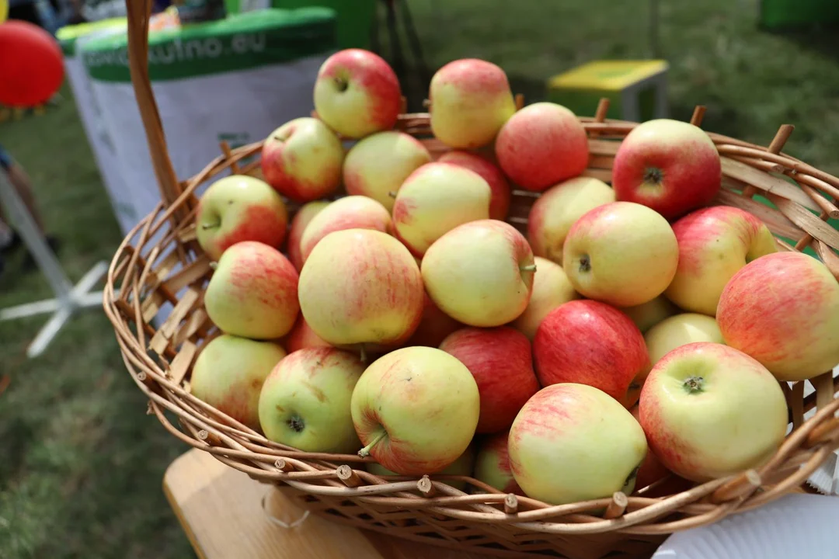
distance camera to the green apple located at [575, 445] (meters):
0.376
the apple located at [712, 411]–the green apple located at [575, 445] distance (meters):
0.069
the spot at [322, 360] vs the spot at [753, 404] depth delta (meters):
0.097
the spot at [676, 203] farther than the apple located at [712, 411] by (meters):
0.151
